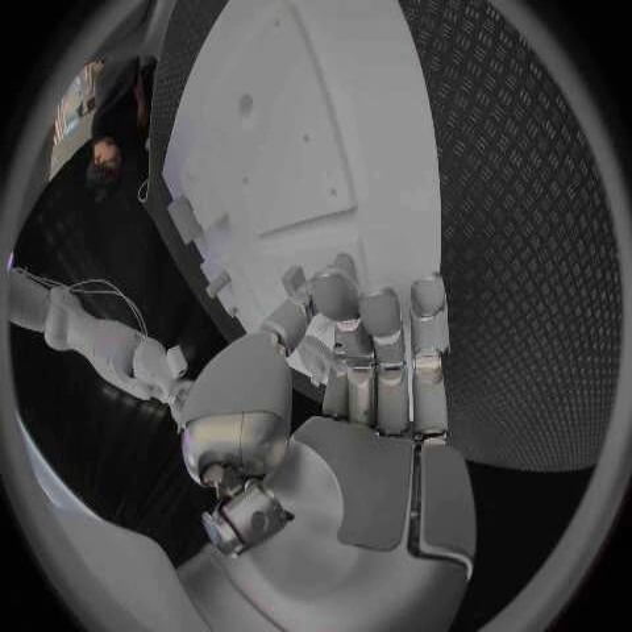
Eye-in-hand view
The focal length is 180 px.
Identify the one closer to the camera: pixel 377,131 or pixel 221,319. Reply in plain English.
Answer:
Pixel 377,131, it seems.
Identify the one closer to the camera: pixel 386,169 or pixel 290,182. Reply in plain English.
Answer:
Pixel 386,169, it seems.
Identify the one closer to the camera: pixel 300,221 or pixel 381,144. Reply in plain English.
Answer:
Pixel 381,144, it seems.
